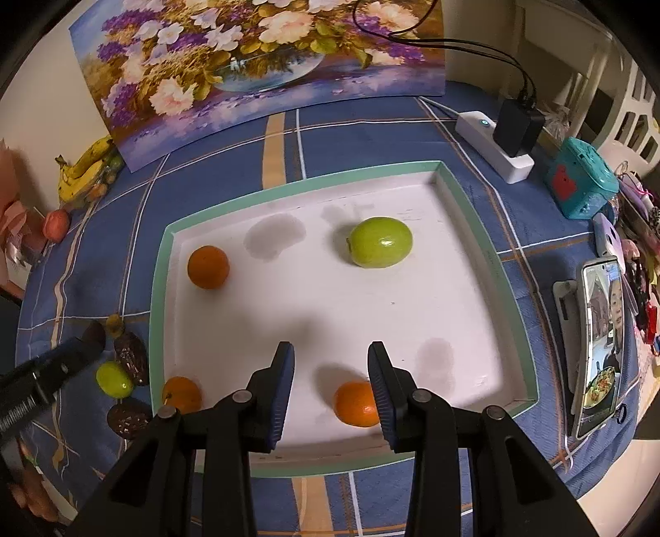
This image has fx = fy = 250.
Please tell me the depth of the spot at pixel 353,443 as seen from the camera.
15.6 cm

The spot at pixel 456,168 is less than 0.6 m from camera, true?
Yes

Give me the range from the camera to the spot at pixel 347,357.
18.1 cm

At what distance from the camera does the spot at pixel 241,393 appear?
7.7 cm

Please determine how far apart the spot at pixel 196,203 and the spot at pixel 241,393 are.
26.1 cm

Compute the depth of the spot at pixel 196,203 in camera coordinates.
26.2 cm

